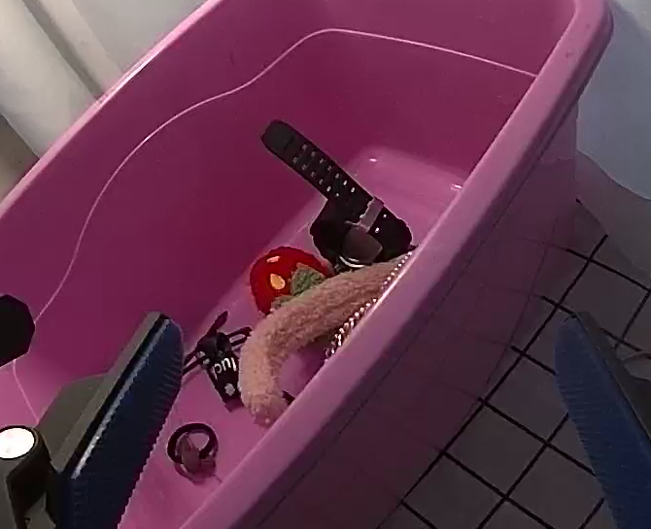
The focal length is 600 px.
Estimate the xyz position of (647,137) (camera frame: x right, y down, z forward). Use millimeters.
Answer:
(169, -63, 276)

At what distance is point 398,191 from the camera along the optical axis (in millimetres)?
458

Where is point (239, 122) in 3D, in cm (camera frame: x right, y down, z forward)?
(-6.1, -9.8, 40.8)

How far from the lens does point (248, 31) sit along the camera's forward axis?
1.252 feet

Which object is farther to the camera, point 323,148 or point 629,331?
point 323,148

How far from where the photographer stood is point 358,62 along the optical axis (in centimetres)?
41.1

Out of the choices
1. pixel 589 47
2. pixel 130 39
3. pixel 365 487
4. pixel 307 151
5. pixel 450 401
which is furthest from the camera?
pixel 130 39

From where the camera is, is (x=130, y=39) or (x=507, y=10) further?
(x=130, y=39)

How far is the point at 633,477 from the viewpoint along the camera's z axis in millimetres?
78

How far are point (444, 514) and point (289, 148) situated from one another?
23.7 cm

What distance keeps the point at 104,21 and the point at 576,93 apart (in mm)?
491

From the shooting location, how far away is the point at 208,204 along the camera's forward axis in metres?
0.42

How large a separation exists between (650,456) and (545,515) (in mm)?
265

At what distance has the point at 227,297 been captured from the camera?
0.46m

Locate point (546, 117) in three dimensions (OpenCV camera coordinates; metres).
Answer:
(0.083, -0.054, 0.208)

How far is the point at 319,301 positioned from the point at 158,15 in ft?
1.25

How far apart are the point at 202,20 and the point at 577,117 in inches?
9.35

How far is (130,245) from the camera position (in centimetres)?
38.8

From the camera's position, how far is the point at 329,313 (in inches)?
15.42

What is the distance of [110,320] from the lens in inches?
15.54

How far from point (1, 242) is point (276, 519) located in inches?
9.09

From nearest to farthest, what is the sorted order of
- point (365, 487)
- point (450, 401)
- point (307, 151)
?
point (365, 487)
point (450, 401)
point (307, 151)
